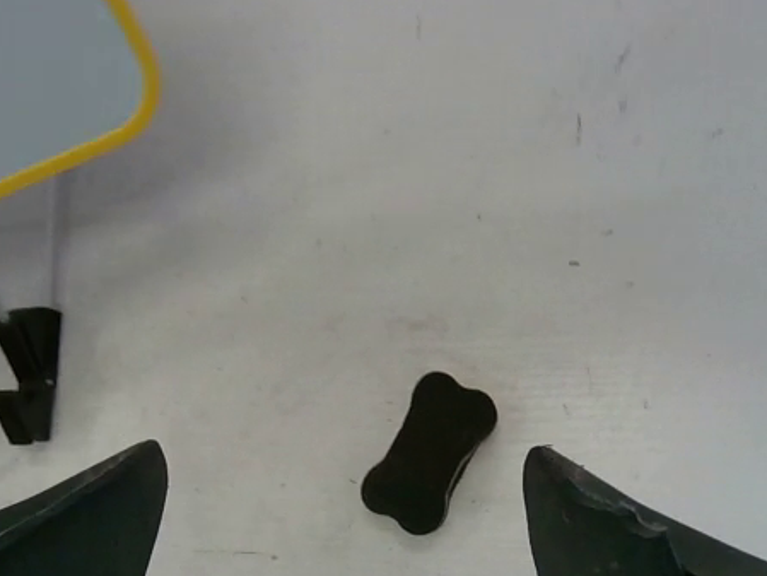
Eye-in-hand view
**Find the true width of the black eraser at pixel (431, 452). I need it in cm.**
3.4 cm

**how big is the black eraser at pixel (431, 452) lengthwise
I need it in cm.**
6.8 cm

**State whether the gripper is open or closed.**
It is open.

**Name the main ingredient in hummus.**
Chickpeas

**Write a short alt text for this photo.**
A gripper's view of a small dark item on a marked white surface.

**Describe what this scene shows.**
A black, bone-shaped object lies on a scuffed, whitish surface, with a dark gripper finger at each lower corner of the view. At the upper left is part of a pale grey-blue panel with a rounded yellow edge, and below it is a black clip-like piece.

